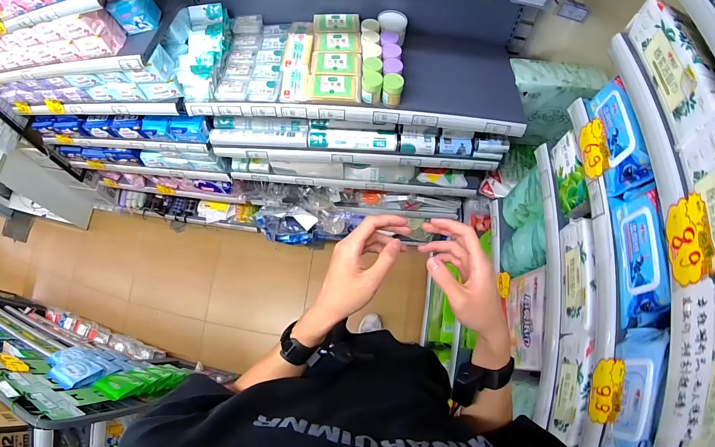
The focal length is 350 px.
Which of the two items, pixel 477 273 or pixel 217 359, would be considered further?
pixel 217 359

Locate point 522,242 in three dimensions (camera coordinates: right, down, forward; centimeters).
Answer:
(43.6, 5.9, 84.9)

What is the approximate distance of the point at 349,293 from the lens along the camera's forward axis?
41.6 centimetres

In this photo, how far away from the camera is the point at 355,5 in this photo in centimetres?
80.3

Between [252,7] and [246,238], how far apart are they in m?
1.25

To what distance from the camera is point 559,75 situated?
0.81 m

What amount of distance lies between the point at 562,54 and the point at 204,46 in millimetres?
1003

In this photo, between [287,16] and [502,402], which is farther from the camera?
[287,16]

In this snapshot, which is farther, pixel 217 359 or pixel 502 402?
pixel 217 359

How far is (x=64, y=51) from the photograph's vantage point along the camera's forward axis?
1.792 ft

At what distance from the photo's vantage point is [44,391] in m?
0.46

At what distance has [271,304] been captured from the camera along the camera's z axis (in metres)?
1.75

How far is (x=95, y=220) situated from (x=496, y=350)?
2202mm

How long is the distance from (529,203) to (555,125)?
327 mm

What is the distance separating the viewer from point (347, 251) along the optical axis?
41.5cm

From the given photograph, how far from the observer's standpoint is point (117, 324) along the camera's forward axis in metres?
1.47

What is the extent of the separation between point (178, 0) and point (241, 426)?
91.0cm

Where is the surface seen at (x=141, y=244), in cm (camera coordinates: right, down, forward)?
(-117.6, 14.8, 166.7)

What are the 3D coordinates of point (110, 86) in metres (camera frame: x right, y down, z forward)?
(-0.660, -0.360, 0.717)

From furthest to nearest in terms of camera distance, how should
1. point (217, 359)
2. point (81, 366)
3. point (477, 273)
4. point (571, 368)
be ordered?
point (217, 359)
point (81, 366)
point (571, 368)
point (477, 273)

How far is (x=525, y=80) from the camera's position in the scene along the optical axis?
845 mm

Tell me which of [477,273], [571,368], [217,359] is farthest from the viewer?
[217,359]

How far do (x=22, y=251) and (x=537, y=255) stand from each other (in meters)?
2.89
